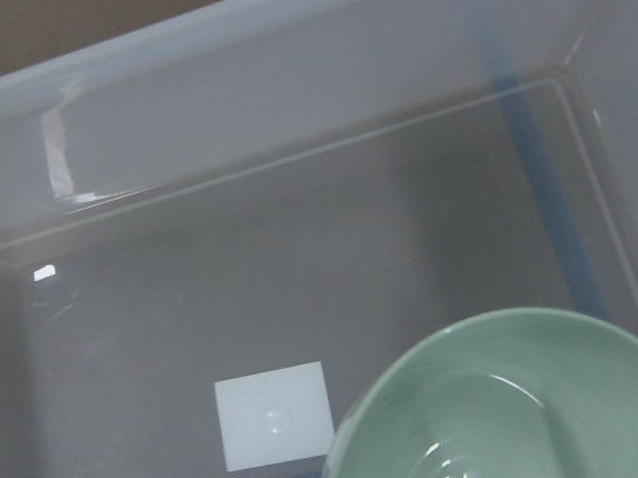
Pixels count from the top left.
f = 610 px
Checking: how far is the spot at [286, 399] from my camera right now?
(A) 9.8 cm
(B) 25.4 cm
(C) 40.9 cm
(D) 15.7 cm
(B) 25.4 cm

Is the spot at [214, 177] more distant from the camera than 58 cm?
(A) Yes
(B) No
(B) No

Depth estimate for the spot at [393, 212], please.
(A) 43.6 cm
(B) 26.1 cm
(C) 15.6 cm
(B) 26.1 cm

How far away does the spot at [364, 80] sit from the point where this was shot?
(A) 46.8 cm
(B) 186.7 cm
(C) 93.5 cm
(D) 23.4 cm
(D) 23.4 cm

Straight-line distance, the spot at [242, 260] to the spot at [286, 399]?
(A) 31.9 cm
(B) 6.2 cm
(C) 18.4 cm
(D) 10.6 cm
(B) 6.2 cm

Please report the distance between the lens and the spot at [433, 151].
(A) 37.1 cm
(B) 26.3 cm
(C) 73.8 cm
(D) 52.4 cm
(B) 26.3 cm

